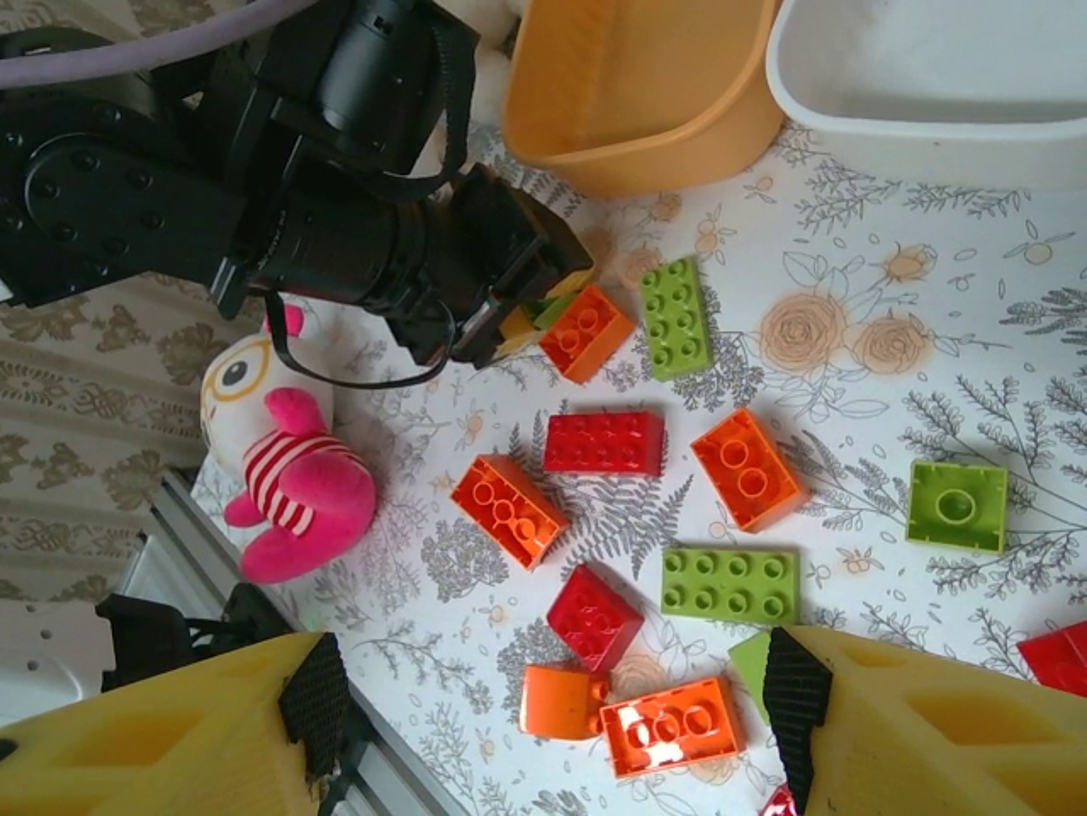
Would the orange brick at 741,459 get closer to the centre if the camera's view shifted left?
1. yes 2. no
2
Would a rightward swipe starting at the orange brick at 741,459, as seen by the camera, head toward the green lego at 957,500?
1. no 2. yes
2
